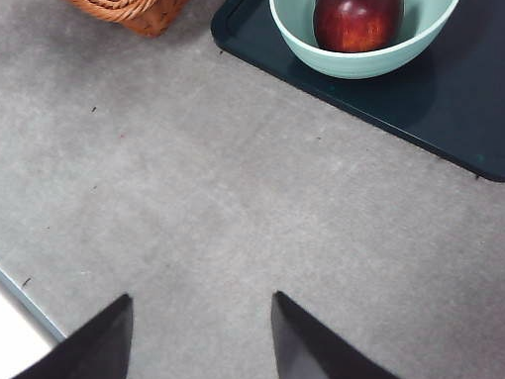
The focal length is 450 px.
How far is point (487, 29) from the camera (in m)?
0.317
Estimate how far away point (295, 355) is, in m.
0.097
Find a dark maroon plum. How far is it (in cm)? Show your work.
Location: (358, 7)
Opposite edges: (315, 8), (402, 8)
Size in the image = 402 − 315 = 87 px
True size ≈ 5.6 cm
Distance = focal length × true size ÷ size in the image = 450 × 5.6 ÷ 87 = 29.0 cm
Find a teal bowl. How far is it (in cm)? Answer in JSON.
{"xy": [366, 58], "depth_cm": 27.9}
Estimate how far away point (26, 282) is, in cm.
35.2
